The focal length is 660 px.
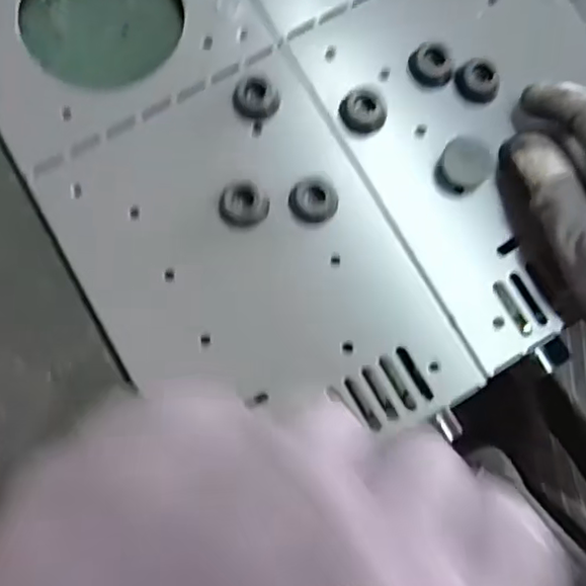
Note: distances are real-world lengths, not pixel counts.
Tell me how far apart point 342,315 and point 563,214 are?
115mm

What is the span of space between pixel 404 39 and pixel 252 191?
120 millimetres

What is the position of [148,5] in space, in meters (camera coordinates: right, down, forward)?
(-0.080, -0.160, 0.361)

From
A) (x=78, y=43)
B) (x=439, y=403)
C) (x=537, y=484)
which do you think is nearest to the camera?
(x=439, y=403)

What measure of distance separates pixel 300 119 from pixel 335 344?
0.118 m

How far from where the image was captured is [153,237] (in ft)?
1.094

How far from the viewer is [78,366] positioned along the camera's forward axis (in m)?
0.341

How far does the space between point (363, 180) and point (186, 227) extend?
94mm

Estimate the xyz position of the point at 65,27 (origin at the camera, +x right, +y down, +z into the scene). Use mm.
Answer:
(-125, -146, 361)

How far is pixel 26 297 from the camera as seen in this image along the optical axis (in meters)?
0.343

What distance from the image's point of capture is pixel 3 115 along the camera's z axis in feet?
1.127

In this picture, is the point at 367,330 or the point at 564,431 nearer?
the point at 367,330

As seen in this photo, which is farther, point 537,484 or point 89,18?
point 537,484

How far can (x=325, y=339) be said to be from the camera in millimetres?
330

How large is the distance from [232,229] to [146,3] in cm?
14.1

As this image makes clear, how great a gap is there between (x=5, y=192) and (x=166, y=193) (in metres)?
0.085

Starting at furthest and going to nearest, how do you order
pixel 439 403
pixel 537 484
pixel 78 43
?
1. pixel 537 484
2. pixel 78 43
3. pixel 439 403

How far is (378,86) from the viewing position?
34.5 centimetres

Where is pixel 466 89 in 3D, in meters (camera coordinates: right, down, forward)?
(0.091, -0.107, 0.339)

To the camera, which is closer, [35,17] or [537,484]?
[35,17]

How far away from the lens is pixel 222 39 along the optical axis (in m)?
0.345

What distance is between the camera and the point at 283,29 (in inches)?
13.65

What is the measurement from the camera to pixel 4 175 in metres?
0.346
